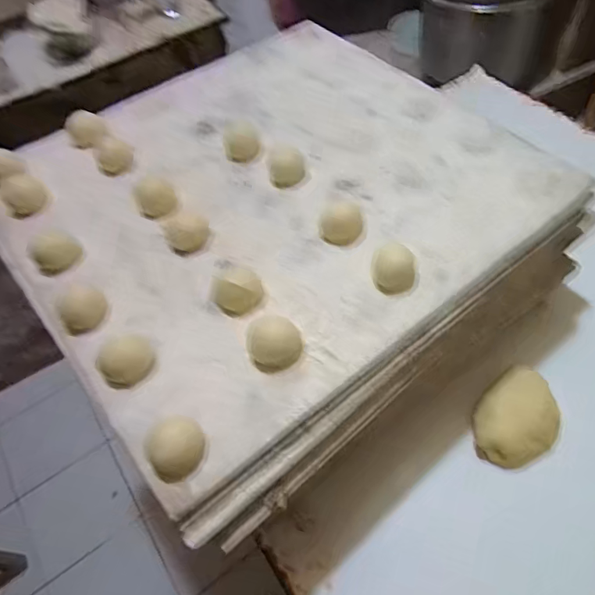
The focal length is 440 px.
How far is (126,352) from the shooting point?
452 millimetres

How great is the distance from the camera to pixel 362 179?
0.558m

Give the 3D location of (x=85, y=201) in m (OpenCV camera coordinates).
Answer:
(-0.254, -0.115, 0.603)

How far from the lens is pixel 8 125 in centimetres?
152.9

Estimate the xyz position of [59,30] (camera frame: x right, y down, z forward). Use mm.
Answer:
(-679, -777, 1502)

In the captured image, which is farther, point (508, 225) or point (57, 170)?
point (57, 170)

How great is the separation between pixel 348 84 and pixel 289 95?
0.090 metres

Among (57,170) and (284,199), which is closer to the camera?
(284,199)

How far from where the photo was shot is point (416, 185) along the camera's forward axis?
21.22 inches

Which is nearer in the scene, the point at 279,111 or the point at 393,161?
the point at 393,161

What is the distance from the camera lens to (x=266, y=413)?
0.399 metres

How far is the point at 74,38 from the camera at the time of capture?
153.6 centimetres

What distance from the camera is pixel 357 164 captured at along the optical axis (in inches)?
22.69

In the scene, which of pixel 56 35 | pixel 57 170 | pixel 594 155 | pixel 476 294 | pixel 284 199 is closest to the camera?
pixel 476 294

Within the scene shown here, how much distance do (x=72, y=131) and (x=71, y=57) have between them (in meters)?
1.068

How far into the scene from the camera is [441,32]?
5.991ft

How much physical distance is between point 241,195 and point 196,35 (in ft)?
4.464

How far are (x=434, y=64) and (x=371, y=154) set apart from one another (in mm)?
1614

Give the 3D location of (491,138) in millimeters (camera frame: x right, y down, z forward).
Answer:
(259, -210, 567)

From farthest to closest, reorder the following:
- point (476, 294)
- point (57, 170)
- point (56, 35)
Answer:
point (56, 35) > point (57, 170) > point (476, 294)

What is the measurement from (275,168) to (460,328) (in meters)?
0.309

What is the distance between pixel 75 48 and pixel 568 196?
1587 mm

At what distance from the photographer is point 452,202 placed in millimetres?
507
